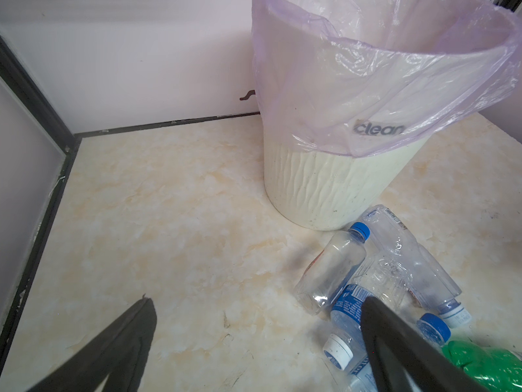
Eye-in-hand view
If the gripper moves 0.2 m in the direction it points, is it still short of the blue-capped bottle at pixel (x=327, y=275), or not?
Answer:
no
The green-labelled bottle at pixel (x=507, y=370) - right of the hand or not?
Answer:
yes
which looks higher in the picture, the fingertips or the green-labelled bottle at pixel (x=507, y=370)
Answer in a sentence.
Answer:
In the picture, the fingertips appear higher than the green-labelled bottle at pixel (x=507, y=370).
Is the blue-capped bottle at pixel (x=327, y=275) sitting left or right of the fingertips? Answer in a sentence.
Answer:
Compared with the jaws, the blue-capped bottle at pixel (x=327, y=275) is off to the right.
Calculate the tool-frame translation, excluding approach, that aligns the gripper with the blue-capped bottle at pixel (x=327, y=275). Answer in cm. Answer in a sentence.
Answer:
The sideways and vertical offset from the gripper's axis to the blue-capped bottle at pixel (x=327, y=275) is 10.4 cm to the right and 15.7 cm down.
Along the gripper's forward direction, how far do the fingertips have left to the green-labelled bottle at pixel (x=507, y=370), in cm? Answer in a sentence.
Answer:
For the fingertips to be even with the green-labelled bottle at pixel (x=507, y=370), the arm must advance 7.0 cm.
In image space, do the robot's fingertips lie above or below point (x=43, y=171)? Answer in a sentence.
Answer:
In the photo, the robot's fingertips are below point (x=43, y=171).
